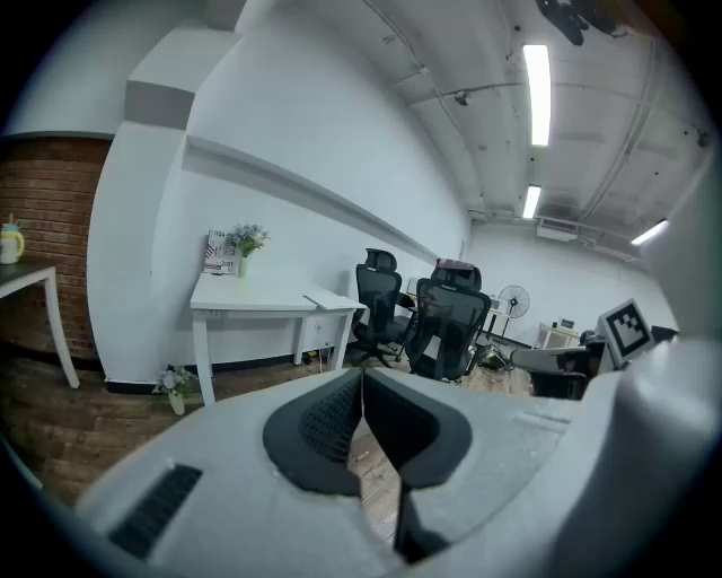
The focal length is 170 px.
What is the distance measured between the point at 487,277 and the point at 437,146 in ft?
11.321

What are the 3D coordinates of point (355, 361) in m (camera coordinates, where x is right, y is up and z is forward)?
(-0.055, -0.803, 1.747)

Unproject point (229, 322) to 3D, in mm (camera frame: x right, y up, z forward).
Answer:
(-927, -247, 1017)

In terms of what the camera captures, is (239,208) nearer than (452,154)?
Yes

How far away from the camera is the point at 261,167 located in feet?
2.893

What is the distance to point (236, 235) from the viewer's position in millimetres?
832

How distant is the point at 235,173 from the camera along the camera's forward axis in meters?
0.808

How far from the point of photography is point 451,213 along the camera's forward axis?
2.948m

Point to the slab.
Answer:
(334, 299)

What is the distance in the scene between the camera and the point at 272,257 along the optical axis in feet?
3.749

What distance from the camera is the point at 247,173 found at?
0.860 meters

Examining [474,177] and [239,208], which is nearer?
[239,208]

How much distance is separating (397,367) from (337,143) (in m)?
2.202

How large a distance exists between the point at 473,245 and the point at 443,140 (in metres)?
3.226

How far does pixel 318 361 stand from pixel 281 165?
1668 mm

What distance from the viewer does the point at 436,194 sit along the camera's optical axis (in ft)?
7.681

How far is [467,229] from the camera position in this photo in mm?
4027

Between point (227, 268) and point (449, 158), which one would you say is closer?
point (227, 268)
